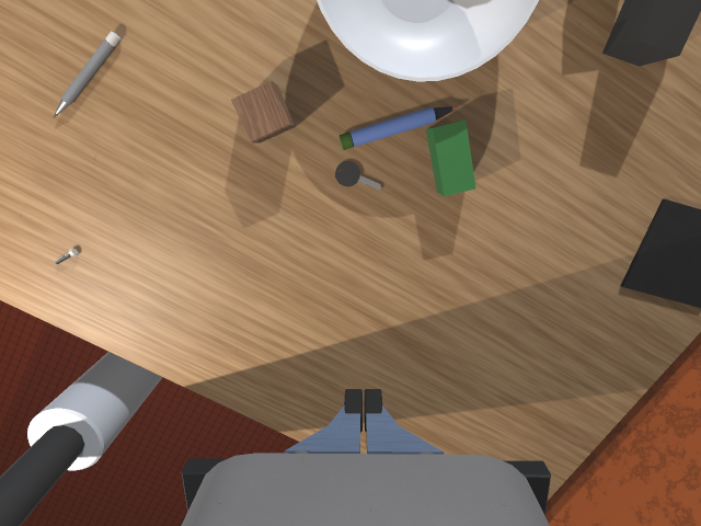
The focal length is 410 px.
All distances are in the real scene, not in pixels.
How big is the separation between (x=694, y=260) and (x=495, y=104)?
0.940 ft

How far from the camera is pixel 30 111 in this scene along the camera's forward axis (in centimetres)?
40.1

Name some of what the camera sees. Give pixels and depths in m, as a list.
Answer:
- marker (393, 126): 0.396 m
- pen (88, 71): 0.384 m
- key (353, 175): 0.420 m
- bolt (67, 255): 0.437 m
- block (451, 158): 0.388 m
- cube (263, 112): 0.367 m

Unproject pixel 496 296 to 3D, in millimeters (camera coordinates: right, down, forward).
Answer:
(167, 38, 464)

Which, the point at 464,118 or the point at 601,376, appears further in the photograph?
the point at 601,376

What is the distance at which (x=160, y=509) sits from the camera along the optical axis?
1426 millimetres

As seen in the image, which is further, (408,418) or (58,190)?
(408,418)

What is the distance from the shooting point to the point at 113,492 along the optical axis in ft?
4.60

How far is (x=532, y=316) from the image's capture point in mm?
472

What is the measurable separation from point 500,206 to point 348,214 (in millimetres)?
162

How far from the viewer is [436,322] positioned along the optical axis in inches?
18.59

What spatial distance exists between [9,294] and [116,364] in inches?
6.73

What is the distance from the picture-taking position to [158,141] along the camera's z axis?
1.350ft

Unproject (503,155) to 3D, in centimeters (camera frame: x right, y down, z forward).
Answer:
(15.8, -11.2, 42.0)

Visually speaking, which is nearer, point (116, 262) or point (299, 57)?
point (299, 57)

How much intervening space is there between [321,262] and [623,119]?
0.34m

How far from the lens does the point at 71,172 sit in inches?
16.48

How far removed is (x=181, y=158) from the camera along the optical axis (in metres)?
0.42
